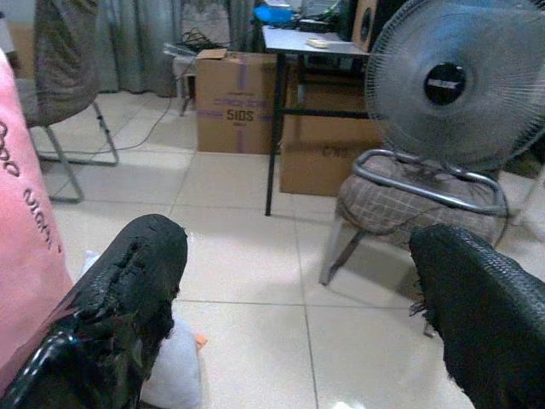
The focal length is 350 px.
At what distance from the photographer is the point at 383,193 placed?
0.936 meters

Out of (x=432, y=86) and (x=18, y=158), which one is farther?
(x=432, y=86)

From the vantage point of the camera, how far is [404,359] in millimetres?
980

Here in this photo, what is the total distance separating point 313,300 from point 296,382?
281 millimetres

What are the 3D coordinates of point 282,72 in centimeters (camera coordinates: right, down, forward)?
(3.1, -45.0, 121.9)

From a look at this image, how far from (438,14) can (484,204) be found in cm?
48.4

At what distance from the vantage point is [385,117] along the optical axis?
3.211 feet

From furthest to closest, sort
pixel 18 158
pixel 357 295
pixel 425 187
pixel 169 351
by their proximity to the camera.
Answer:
pixel 357 295, pixel 425 187, pixel 169 351, pixel 18 158

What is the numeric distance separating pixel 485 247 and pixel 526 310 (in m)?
0.019

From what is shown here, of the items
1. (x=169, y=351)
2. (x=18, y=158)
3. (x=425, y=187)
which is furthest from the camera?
(x=425, y=187)

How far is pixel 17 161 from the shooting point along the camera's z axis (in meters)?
0.300

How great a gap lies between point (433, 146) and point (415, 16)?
0.325 meters

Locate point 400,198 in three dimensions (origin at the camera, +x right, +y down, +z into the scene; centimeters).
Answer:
(33.5, -1.0, 92.0)

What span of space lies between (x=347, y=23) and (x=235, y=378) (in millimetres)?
1321

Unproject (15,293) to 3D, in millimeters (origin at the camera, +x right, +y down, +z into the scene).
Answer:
(-218, 77, 295)

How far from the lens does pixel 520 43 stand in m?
0.779

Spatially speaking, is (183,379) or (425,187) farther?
(425,187)

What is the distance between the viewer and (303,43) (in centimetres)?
128.6

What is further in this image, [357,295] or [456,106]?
[357,295]

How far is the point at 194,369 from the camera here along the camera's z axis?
2.745 ft

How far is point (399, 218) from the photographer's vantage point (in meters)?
0.904

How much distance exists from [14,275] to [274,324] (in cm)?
84.8

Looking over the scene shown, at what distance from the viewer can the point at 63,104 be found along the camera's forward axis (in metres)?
1.359
